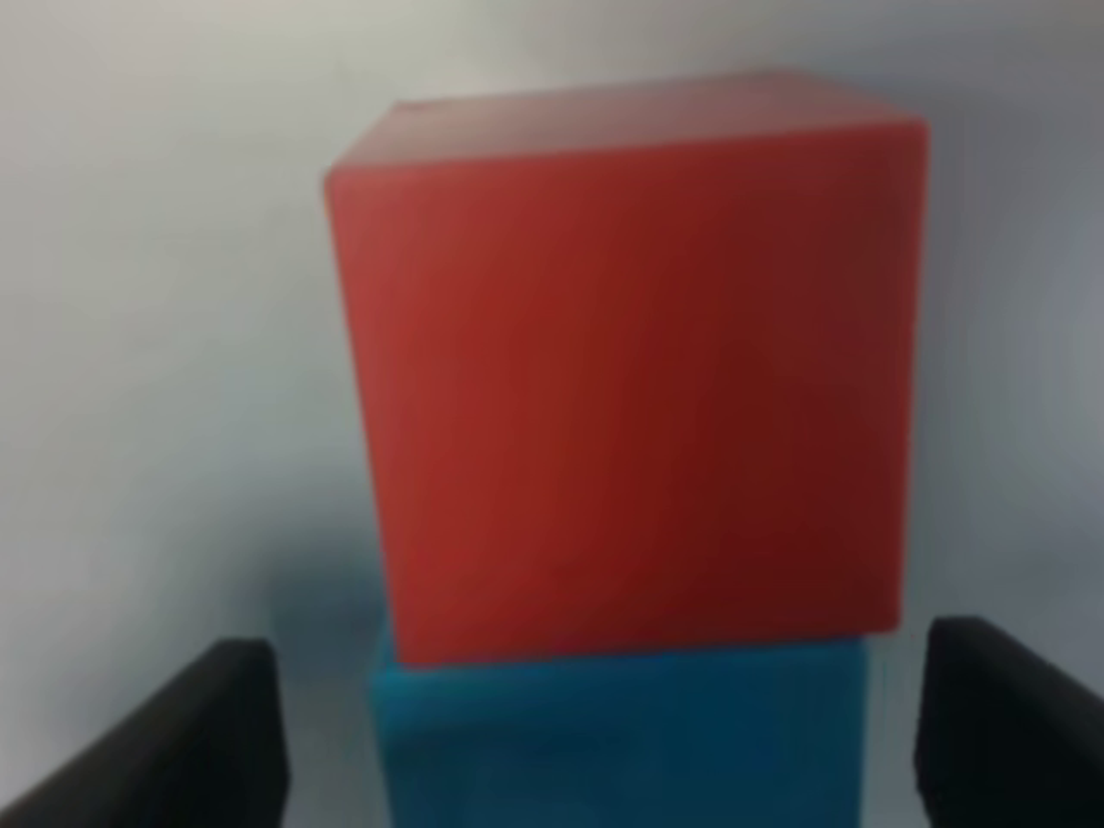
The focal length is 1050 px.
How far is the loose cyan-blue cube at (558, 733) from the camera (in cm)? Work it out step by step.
True size ≈ 4.0 cm
Opposite edges: (378, 733), (863, 733)
Size in the image = 863 - 378 = 485 px
Distance from the camera = focal length × true size / size in the image = 1050 × 4.0 / 485 = 8.7 cm
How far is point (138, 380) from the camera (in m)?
0.12
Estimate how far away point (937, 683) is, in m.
0.11
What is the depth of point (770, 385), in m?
0.08
